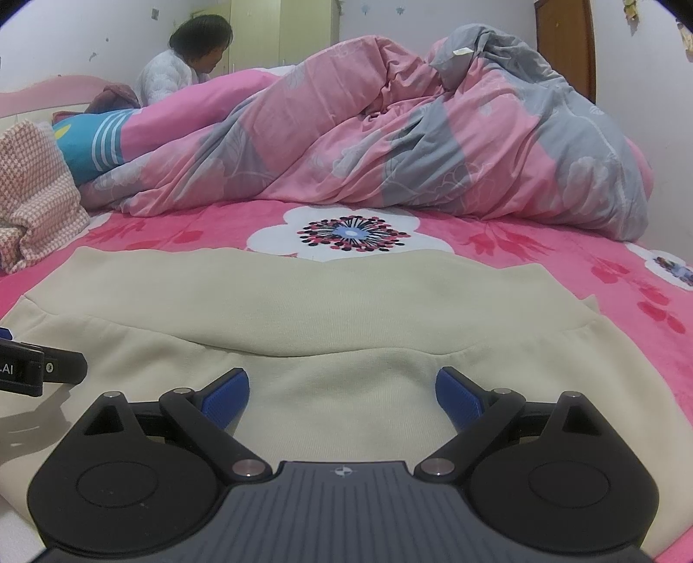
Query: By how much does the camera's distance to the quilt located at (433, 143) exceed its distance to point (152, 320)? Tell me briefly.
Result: 271 mm farther.
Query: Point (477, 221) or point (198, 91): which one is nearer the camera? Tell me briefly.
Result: Going with point (477, 221).
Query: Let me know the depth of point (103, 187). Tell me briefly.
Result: 508 mm or so.
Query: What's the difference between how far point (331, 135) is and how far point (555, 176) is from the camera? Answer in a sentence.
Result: It's 90 mm deeper.
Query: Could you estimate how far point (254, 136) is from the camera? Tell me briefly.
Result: Estimated at 474 mm.
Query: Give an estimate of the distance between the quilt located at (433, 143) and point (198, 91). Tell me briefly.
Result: Roughly 500 mm.
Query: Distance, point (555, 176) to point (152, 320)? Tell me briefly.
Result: Just about 552 mm.
